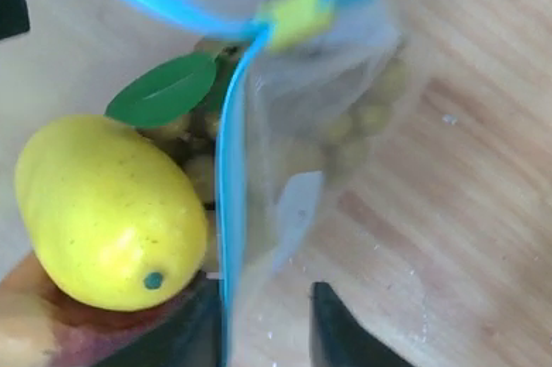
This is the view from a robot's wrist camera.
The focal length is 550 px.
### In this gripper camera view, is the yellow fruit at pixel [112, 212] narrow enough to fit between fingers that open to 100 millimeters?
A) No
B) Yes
B

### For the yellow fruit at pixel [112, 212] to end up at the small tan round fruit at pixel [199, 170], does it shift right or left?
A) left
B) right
B

